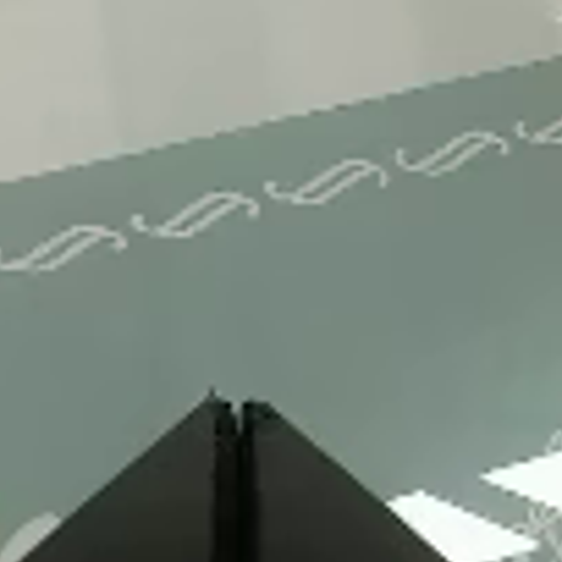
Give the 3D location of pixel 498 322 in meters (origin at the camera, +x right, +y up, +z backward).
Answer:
(0.059, -0.011, -0.358)

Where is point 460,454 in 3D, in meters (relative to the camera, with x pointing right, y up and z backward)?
(0.049, -0.048, -0.365)

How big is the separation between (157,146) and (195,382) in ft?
0.201

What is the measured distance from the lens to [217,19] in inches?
12.11

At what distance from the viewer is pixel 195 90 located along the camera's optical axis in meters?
0.311

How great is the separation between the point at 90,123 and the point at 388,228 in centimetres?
8.2

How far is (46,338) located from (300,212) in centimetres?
6.9

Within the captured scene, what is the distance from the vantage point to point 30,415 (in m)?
0.318

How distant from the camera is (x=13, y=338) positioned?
312 millimetres

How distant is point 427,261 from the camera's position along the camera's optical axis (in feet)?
1.132

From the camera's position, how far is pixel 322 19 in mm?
317

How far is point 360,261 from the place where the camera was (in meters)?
0.338

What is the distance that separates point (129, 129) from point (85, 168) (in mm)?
14

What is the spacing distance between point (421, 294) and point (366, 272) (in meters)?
0.018

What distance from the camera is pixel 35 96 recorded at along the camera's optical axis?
0.976ft

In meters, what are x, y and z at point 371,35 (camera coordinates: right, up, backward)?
(0.022, 0.060, -0.322)

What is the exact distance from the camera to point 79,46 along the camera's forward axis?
298 mm

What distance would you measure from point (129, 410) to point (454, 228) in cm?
9.6
